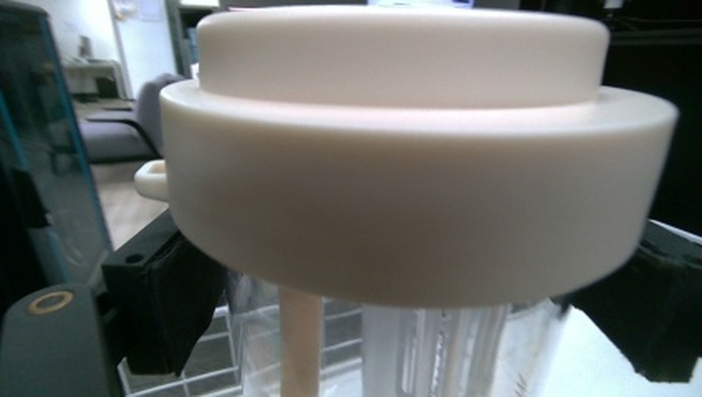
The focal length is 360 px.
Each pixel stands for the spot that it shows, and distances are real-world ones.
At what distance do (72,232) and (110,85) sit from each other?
397.6 centimetres

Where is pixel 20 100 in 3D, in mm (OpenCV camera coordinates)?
(-1009, -302, 1089)

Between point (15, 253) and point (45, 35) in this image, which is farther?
point (45, 35)

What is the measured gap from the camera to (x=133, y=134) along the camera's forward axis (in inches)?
115.21

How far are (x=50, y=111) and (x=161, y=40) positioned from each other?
374.7 cm

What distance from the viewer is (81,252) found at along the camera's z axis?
141.4 centimetres

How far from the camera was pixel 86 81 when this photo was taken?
434.4 centimetres

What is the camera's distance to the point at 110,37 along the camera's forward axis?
4364mm

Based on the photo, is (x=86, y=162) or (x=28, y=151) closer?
(x=28, y=151)

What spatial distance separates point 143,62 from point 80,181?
11.837 feet

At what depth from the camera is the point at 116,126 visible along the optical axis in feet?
9.459

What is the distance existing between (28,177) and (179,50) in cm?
403.4

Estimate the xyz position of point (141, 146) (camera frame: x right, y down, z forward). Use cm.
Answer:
(-174.8, -43.8, 297.8)

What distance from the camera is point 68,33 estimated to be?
418.8 centimetres

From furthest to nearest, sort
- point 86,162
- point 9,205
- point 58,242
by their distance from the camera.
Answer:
point 86,162
point 58,242
point 9,205

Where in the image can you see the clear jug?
(431, 348)

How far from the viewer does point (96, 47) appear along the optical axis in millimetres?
4346

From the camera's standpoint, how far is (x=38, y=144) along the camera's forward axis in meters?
1.159
